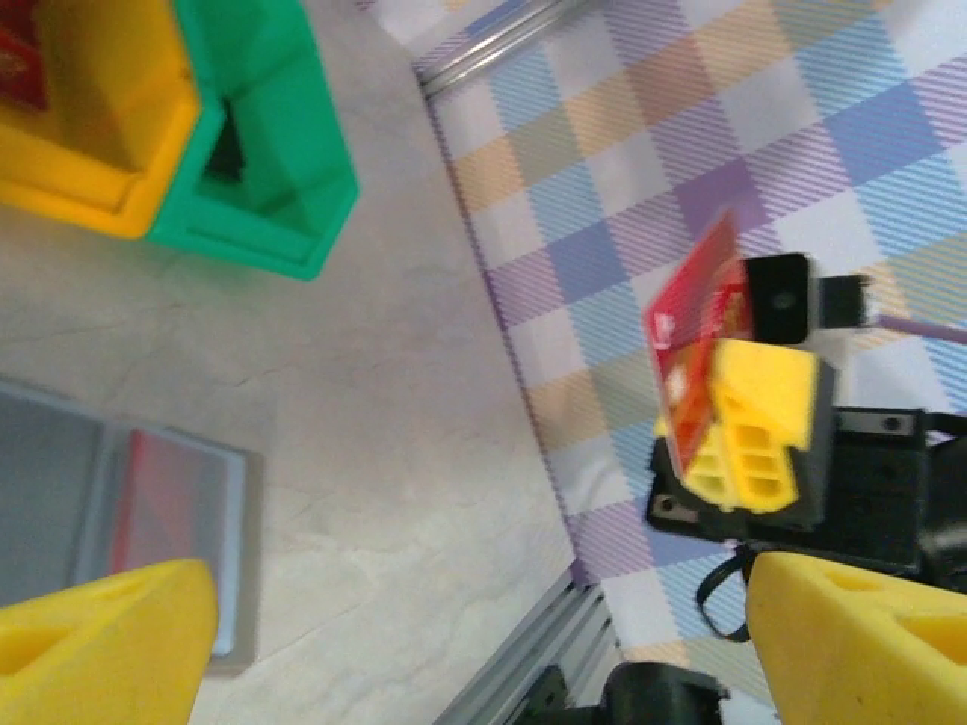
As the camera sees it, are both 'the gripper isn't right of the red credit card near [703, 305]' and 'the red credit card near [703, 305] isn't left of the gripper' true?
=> yes
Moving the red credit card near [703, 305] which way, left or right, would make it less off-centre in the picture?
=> left
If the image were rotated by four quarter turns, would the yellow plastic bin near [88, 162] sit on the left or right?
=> left
